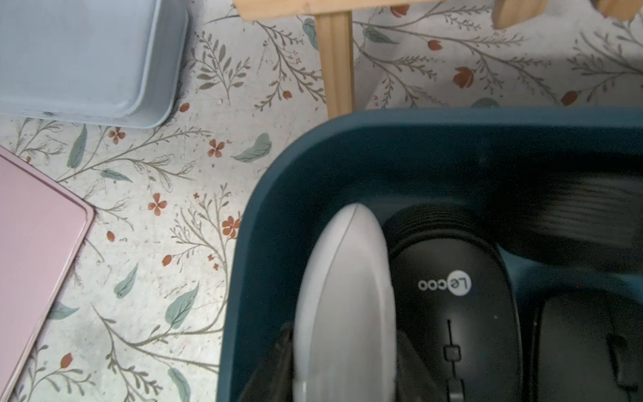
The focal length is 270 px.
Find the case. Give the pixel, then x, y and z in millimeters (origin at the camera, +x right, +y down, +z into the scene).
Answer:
(55, 45), at (-172, -95, 183)

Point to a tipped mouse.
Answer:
(343, 286)

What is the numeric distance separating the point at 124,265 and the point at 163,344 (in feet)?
0.188

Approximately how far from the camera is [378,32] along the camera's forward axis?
0.158m

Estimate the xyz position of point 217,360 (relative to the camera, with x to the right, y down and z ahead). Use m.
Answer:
(-0.062, 0.090, 0.169)

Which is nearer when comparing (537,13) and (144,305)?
(537,13)

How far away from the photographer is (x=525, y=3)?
0.088 metres

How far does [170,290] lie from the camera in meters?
0.182

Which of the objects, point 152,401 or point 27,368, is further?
point 27,368

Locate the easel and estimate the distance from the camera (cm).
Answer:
(335, 53), 11.8 cm

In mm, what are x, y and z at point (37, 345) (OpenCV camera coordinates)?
(-202, 96, 206)

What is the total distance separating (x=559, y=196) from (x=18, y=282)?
33.0 cm

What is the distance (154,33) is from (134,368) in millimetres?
198

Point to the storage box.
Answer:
(269,186)

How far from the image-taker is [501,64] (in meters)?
0.139

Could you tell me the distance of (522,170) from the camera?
0.105m

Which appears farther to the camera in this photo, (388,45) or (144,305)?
(144,305)

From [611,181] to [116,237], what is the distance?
0.262 metres

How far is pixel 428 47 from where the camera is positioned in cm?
15.0

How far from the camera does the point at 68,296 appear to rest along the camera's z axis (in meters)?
0.203

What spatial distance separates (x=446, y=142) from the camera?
0.304 ft
